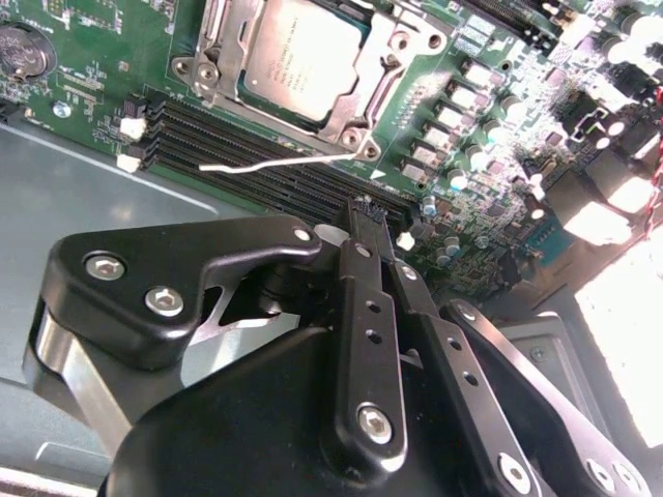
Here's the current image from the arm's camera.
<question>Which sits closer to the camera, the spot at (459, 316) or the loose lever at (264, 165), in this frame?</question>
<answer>The spot at (459, 316).</answer>
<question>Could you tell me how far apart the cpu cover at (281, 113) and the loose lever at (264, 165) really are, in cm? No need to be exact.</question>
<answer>3 centimetres.</answer>
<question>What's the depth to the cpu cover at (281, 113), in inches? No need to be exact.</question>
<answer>7 inches.</answer>
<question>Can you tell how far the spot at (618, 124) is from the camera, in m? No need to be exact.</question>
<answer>0.17 metres.</answer>
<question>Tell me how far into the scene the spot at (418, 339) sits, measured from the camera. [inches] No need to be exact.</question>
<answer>4 inches.</answer>
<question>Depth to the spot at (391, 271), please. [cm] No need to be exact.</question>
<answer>13 centimetres.</answer>
